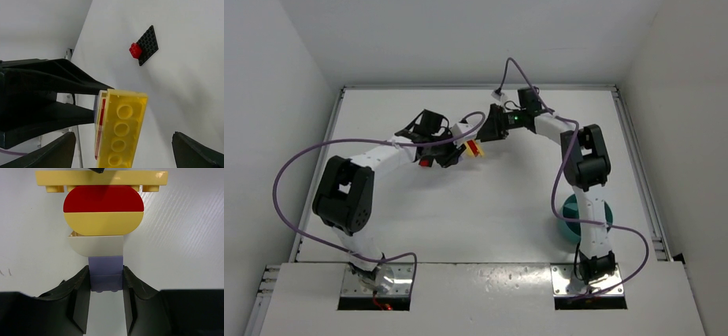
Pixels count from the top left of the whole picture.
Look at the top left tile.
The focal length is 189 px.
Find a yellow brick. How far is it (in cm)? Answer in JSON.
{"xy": [119, 138], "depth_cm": 15.7}
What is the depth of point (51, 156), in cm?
10.1
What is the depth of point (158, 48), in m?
0.285
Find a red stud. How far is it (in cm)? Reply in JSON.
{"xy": [135, 50], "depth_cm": 31.6}
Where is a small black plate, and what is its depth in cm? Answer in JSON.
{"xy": [148, 43], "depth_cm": 30.5}
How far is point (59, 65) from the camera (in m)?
0.222
